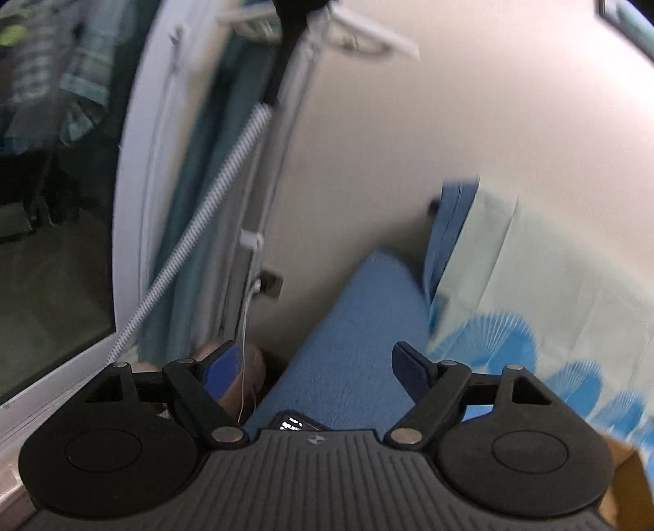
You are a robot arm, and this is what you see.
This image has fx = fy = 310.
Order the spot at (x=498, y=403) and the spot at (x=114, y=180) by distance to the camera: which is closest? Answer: spot at (x=498, y=403)
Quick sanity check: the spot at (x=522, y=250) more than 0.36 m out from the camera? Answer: yes
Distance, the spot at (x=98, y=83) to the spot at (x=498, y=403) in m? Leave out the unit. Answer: 1.120
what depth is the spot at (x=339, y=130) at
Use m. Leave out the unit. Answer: 0.767
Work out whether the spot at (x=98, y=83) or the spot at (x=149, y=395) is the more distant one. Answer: spot at (x=98, y=83)
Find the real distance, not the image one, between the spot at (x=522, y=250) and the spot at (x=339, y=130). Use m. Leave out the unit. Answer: 0.556
